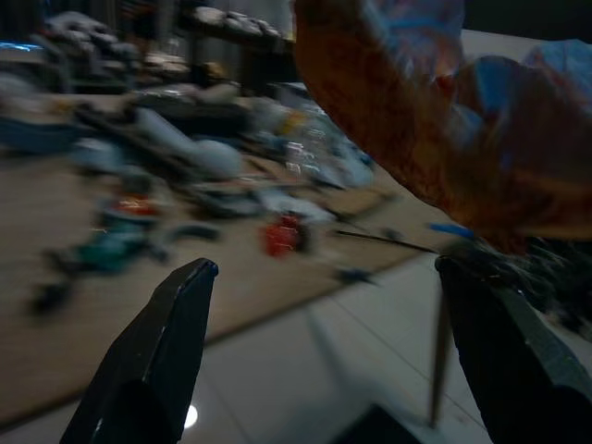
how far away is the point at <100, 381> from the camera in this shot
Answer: Approx. 2.6 inches
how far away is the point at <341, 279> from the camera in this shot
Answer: Approx. 13.3 inches
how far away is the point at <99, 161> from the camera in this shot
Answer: Approx. 17.3 inches
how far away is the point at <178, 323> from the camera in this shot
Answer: Approx. 3.1 inches
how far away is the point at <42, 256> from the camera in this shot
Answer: Approx. 11.7 inches
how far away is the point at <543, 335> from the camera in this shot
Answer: Approx. 2.8 inches
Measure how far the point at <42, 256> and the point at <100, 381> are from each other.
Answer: Approx. 11.3 inches
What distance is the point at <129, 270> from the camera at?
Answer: Approx. 11.7 inches
